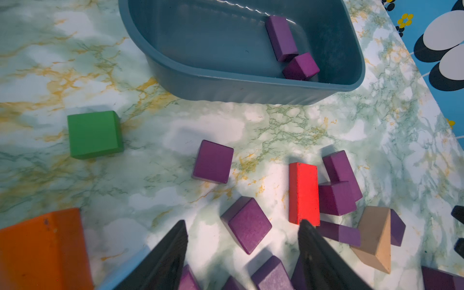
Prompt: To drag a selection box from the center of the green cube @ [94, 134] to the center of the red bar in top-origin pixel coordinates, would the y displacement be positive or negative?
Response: positive

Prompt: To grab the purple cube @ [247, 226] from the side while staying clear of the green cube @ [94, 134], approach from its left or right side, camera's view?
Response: right

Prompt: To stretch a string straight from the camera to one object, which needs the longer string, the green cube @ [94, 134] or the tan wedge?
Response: the tan wedge

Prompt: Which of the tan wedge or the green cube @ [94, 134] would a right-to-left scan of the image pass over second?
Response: the green cube

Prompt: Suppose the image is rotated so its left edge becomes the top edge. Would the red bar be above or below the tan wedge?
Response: above

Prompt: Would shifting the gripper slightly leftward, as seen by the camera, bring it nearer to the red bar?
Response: no

